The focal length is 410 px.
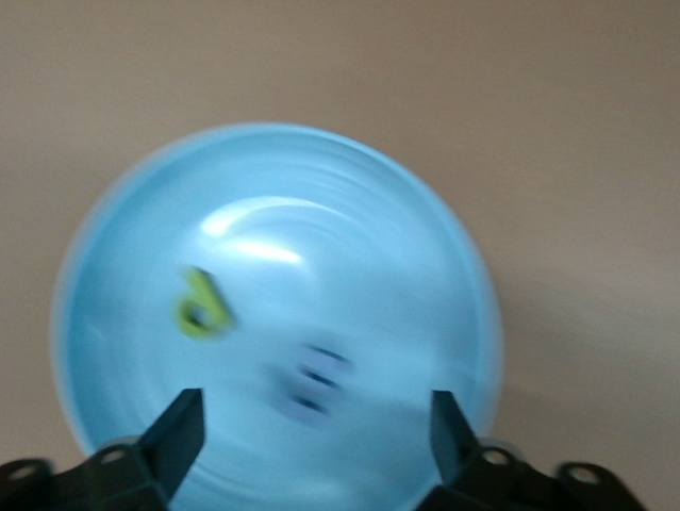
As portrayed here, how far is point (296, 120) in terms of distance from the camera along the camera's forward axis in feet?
0.685

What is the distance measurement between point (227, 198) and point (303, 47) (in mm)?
86

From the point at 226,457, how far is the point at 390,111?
0.627ft

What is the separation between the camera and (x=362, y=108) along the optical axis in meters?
0.207

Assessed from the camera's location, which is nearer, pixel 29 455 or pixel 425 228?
pixel 425 228

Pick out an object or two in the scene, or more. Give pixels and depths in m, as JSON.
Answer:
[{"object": "blue plate", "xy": [424, 245], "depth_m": 0.192}, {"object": "green letter", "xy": [201, 308], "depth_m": 0.204}, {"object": "blue letter", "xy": [314, 377], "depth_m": 0.203}]

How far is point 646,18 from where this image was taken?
0.200 m

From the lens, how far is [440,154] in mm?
205

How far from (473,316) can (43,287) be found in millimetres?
219

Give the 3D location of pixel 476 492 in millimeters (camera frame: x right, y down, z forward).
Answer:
(29, 51, 87)

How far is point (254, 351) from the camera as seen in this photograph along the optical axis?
0.206 metres

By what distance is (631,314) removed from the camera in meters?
0.201

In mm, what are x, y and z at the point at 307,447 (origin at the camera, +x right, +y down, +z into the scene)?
(-16, 96, 203)

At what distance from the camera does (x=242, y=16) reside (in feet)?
0.689

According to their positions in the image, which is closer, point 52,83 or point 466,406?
point 466,406

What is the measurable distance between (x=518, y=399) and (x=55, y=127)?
276mm

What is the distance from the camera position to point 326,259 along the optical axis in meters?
0.203
